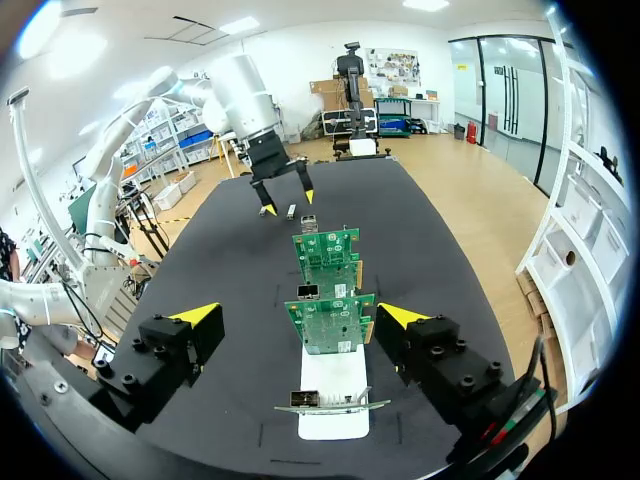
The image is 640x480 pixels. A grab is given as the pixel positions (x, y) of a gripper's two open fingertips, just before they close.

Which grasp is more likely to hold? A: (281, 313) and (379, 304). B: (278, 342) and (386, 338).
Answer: A

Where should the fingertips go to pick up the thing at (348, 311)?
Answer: [[277, 319], [382, 302]]

